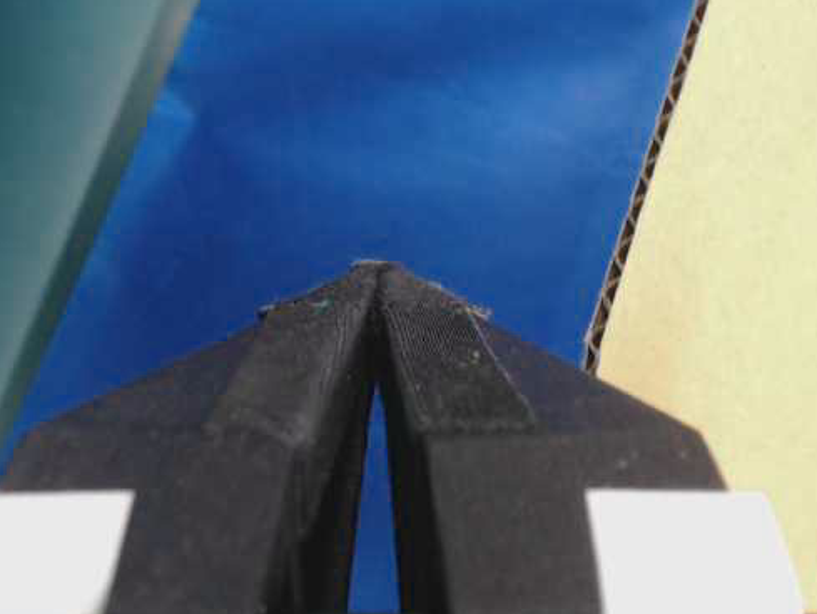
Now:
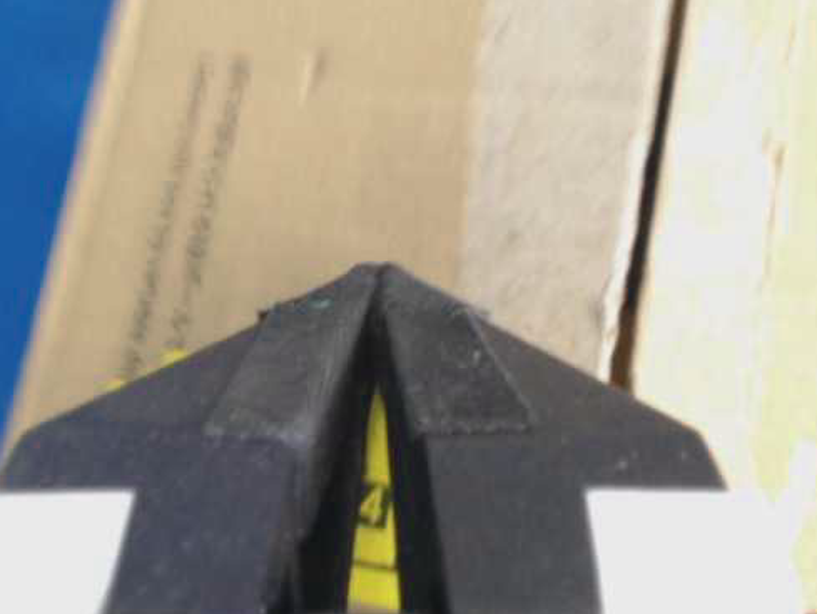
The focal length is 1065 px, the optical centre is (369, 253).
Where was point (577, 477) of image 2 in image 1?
on the gripper
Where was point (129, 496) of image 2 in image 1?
on the gripper
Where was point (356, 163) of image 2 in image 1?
out of view
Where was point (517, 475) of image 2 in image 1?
on the gripper
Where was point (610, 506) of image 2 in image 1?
on the gripper
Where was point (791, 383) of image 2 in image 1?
out of view
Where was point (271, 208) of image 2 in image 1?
out of view
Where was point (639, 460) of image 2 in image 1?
on the gripper
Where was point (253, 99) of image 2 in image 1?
out of view
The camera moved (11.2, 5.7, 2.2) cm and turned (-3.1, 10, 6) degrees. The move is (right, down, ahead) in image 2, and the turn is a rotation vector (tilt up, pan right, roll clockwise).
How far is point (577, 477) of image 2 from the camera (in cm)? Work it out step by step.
Match in image 1: it moves with the camera, so can't triangulate
Estimated depth: about 7.4 cm
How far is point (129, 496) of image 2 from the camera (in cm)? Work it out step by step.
Match in image 1: it moves with the camera, so can't triangulate
Estimated depth: about 7.1 cm
